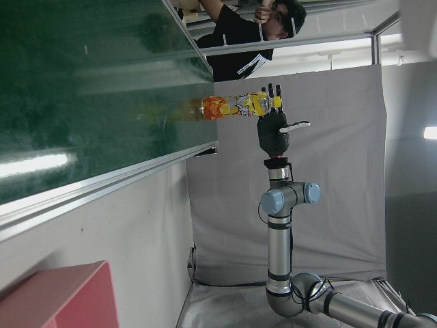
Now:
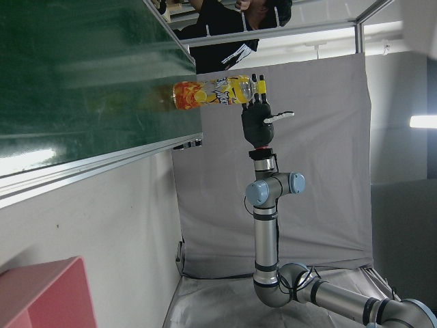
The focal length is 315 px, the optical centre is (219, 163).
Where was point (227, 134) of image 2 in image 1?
[242, 142]
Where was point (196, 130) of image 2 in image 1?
[213, 137]
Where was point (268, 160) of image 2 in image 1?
[282, 169]
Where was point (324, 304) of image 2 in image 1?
[337, 315]
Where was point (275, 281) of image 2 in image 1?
[288, 290]
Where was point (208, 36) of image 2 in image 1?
[225, 45]
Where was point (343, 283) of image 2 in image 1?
[356, 294]
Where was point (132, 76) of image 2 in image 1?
[161, 88]
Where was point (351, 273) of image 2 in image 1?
[363, 285]
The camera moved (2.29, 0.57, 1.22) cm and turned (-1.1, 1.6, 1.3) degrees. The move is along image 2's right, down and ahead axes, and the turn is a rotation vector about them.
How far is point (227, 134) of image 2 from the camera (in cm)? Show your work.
Match in image 1: (242, 142)
Lens distortion: small
Corrected for the turn = (242, 142) rotated by (1.1, -1.6, -1.3) degrees = (233, 136)
Shift in x = 233 - 227 = 6 px, too small to triangulate
Depth: about 147.3 cm
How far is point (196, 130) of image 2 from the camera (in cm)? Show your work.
Match in image 1: (213, 137)
Lens distortion: small
Corrected for the turn = (213, 137) rotated by (1.1, -1.6, -1.3) degrees = (204, 131)
Shift in x = 204 - 196 = 8 px, too small to triangulate
Depth: about 108.9 cm
